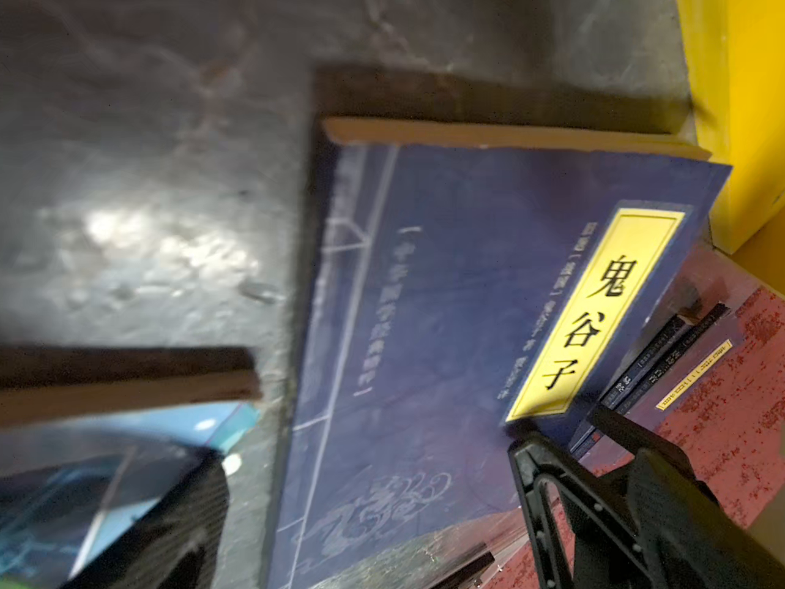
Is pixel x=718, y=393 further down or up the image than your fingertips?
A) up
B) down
A
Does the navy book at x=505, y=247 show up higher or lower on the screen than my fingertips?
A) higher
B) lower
A
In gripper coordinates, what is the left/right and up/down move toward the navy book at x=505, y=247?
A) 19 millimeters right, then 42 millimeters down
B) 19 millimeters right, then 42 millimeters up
B
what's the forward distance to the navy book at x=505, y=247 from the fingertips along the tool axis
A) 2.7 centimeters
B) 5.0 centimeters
A
